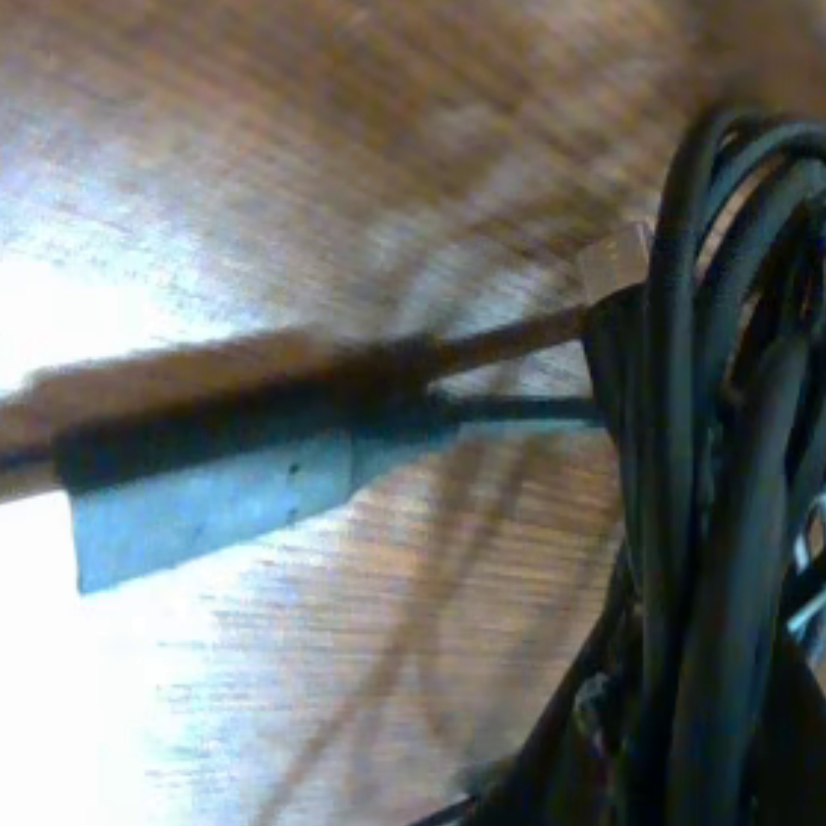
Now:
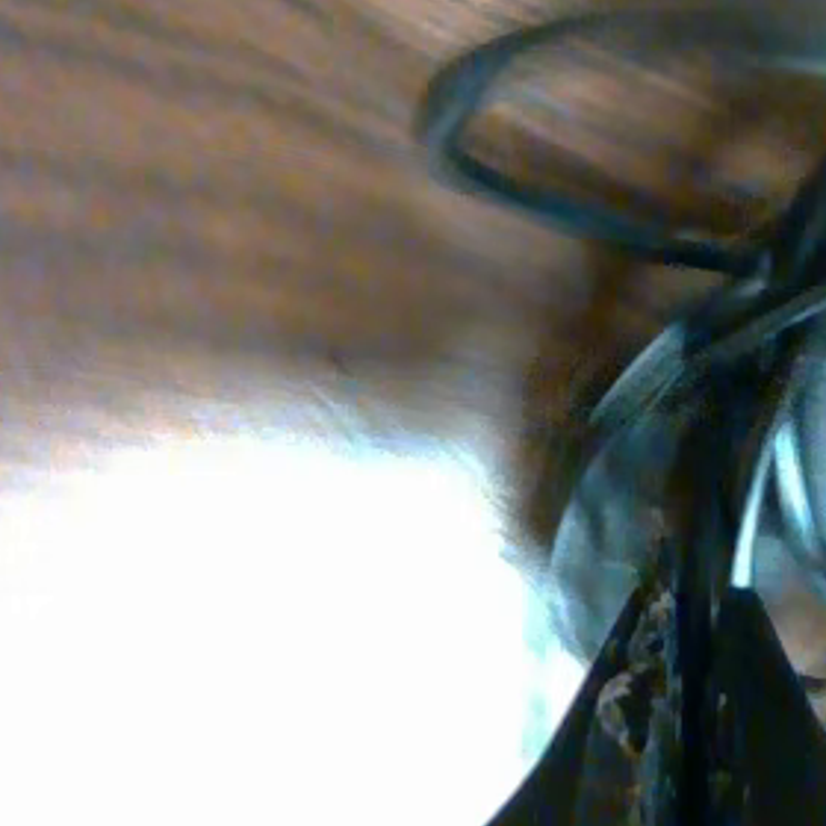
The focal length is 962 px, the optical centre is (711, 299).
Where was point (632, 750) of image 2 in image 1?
on the gripper
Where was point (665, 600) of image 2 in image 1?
on the gripper
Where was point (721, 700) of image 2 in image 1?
on the gripper
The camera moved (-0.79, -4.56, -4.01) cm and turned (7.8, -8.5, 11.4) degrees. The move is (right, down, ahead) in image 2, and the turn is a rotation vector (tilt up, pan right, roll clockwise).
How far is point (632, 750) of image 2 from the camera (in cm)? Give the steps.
Same point in image 1: it moves with the camera, so can't triangulate
Estimated depth ≈ 6.3 cm
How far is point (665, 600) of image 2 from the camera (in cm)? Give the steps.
Same point in image 1: it moves with the camera, so can't triangulate
Estimated depth ≈ 8.8 cm
